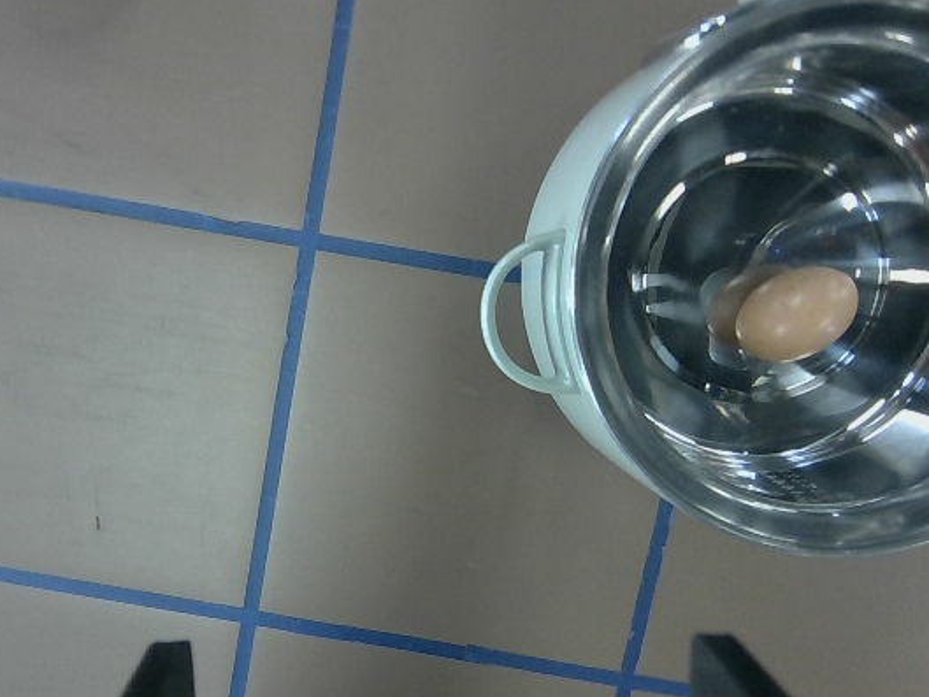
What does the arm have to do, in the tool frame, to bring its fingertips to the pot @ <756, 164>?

Move the gripper 7.3 inches right, 5.2 inches up and 10.7 inches forward.

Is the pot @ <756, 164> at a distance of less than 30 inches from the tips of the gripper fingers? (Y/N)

Y

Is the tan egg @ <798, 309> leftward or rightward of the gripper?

Going by the photo, right.

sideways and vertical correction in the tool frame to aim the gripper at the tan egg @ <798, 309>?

You'd move 7.7 inches right and 2.3 inches up.

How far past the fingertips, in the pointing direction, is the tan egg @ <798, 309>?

9.6 inches in the pointing direction.

